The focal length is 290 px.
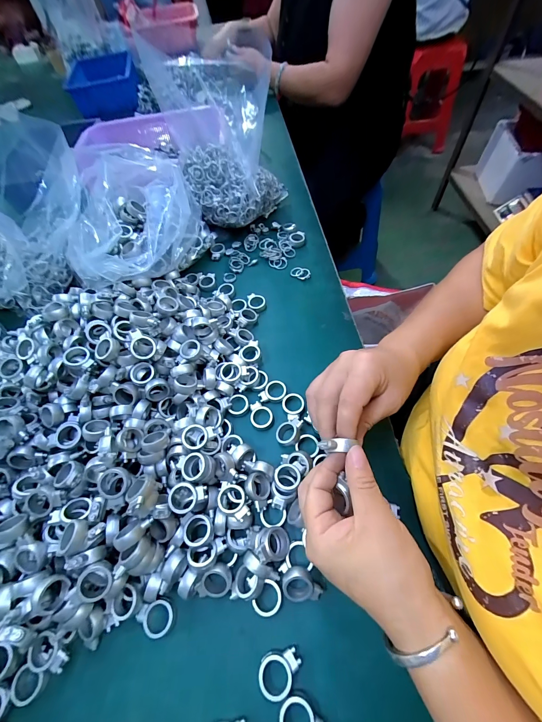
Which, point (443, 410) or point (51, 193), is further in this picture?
point (51, 193)

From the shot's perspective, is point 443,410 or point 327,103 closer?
point 443,410

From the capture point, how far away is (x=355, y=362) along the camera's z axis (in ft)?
0.81

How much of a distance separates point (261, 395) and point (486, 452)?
0.22 m

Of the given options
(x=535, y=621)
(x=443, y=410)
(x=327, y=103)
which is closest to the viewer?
(x=535, y=621)

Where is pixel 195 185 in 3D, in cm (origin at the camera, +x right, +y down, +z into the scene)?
(-12.0, -27.9, 45.5)

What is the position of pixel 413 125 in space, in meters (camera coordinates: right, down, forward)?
(0.699, -1.159, 1.405)

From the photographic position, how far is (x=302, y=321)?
406mm

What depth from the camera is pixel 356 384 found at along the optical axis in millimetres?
233

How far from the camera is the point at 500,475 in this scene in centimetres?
18.0

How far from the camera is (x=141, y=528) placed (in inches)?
9.63

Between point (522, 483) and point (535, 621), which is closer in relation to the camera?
point (535, 621)

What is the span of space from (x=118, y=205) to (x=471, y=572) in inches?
20.73

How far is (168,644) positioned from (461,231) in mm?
1717

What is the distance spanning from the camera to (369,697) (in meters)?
0.22

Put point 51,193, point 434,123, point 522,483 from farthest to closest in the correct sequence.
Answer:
point 434,123, point 51,193, point 522,483

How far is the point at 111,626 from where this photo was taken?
0.807 feet

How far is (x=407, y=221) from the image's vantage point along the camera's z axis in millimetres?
1386

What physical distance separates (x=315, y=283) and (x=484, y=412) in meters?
0.29

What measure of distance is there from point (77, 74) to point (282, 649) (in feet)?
5.18

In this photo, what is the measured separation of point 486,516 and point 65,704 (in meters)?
0.35

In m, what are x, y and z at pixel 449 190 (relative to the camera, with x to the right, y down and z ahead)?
(0.847, -0.810, 1.356)

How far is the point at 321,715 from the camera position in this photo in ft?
0.70
